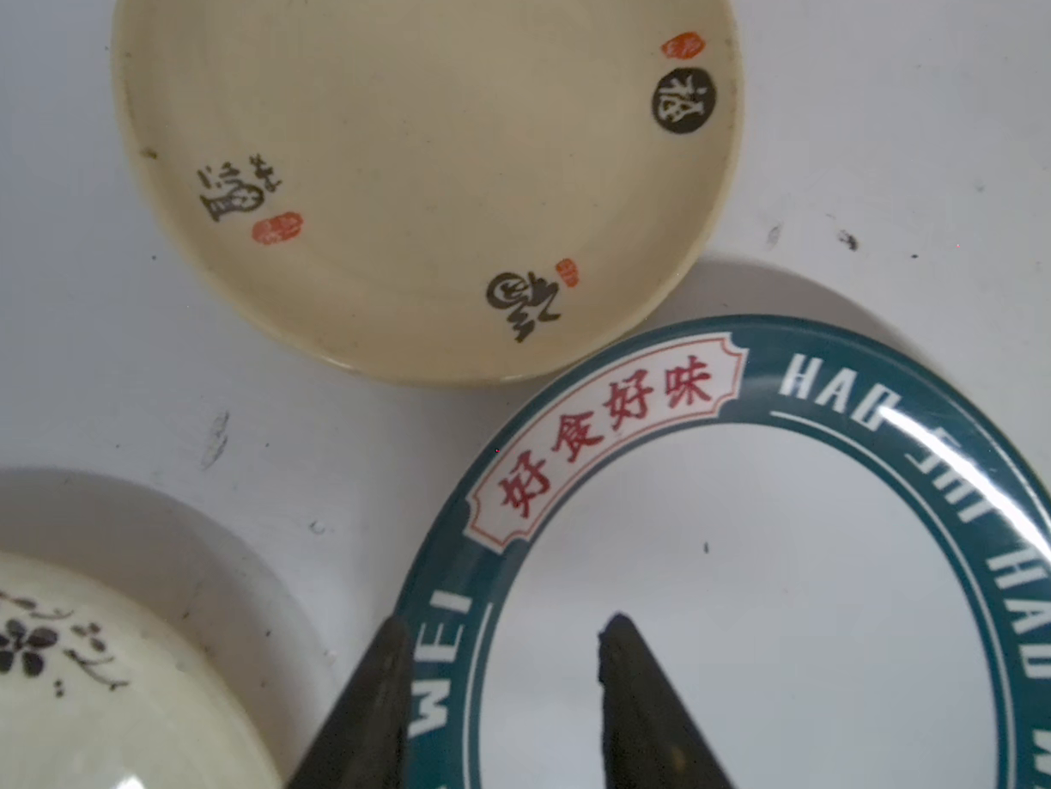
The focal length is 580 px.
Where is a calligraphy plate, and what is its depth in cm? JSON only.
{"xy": [429, 63], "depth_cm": 15.4}
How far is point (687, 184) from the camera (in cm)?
15.1
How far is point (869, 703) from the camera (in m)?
0.150
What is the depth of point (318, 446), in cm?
14.0
